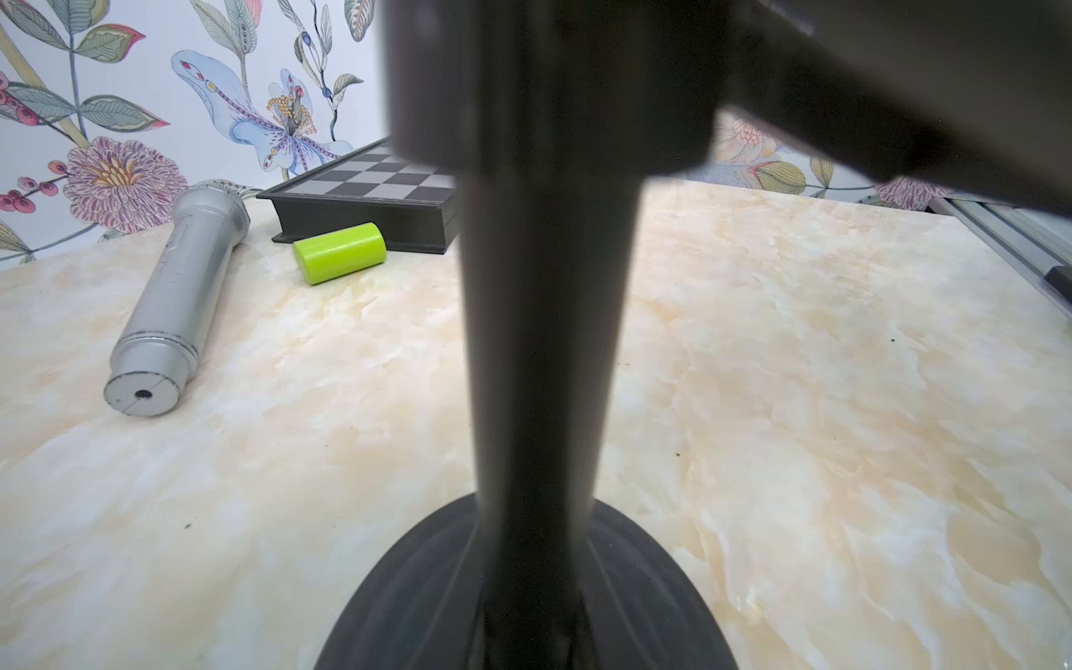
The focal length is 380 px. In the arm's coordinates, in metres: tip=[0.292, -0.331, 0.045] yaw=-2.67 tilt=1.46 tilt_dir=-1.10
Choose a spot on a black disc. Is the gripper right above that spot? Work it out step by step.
Black disc: pixel (377, 636)
Spot straight below the gripper: (529, 617)
Gap right in the picture ~ -0.040 m
Gap up in the picture ~ -0.011 m
Picture right, in the arm's axes = (cos(yaw), sin(yaw)) = (cos(-2.67), sin(-2.67)) = (-0.891, -0.454)
Picture up, in the arm's axes = (-sin(yaw), cos(yaw)) = (0.454, -0.891)
Move = gap right * picture right + gap up * picture up = -0.040 * (-0.891, -0.454) + (-0.011) * (0.454, -0.891) = (0.031, 0.028) m
New position = tip + move = (0.292, -0.331) + (0.031, 0.028) = (0.323, -0.303) m
Length of the move = sqrt(0.031**2 + 0.028**2) = 0.042 m
Lined up (within 0.02 m)? 0.042 >= 0.02, so no
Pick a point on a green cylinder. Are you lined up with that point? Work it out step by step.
Green cylinder: pixel (333, 254)
Spot straight below the gripper: (529, 617)
Gap right in the picture ~ -0.143 m
Gap up in the picture ~ 0.202 m
Picture right, in the arm's axes = (cos(yaw), sin(yaw)) = (cos(-2.67), sin(-2.67)) = (-0.891, -0.454)
Picture up, in the arm's axes = (-sin(yaw), cos(yaw)) = (0.454, -0.891)
Move = gap right * picture right + gap up * picture up = -0.143 * (-0.891, -0.454) + 0.202 * (0.454, -0.891) = (0.219, -0.115) m
New position = tip + move = (0.292, -0.331) + (0.219, -0.115) = (0.511, -0.446) m
Length of the move = sqrt(0.219**2 + (-0.115)**2) = 0.247 m
Lined up (within 0.02 m)? 0.247 >= 0.02, so no
